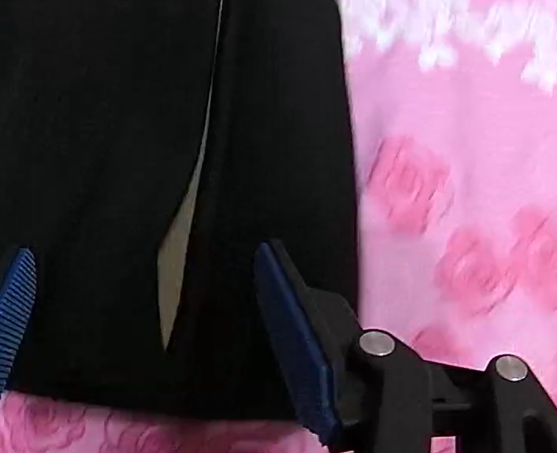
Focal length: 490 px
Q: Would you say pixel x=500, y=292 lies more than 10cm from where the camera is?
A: yes
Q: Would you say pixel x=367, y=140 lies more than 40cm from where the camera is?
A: no
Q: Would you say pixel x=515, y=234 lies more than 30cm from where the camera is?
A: no
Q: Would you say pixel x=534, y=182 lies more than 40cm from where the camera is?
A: no
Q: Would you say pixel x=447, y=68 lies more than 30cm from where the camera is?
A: no
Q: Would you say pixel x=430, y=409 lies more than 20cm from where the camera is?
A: no
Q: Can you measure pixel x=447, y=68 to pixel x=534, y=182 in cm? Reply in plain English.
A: It comes to 6.6cm.
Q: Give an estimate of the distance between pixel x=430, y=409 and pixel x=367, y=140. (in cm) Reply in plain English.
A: Just about 13.4cm.
